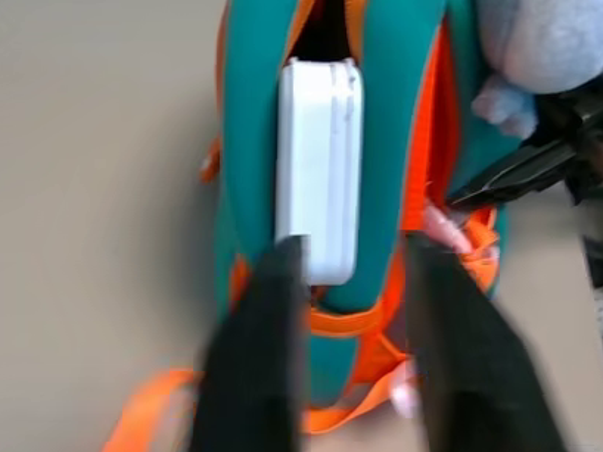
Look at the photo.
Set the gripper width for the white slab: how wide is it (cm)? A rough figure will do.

About 3 cm across.

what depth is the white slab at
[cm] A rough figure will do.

I'd estimate 22 cm.

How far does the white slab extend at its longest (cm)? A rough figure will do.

Around 9 cm long.

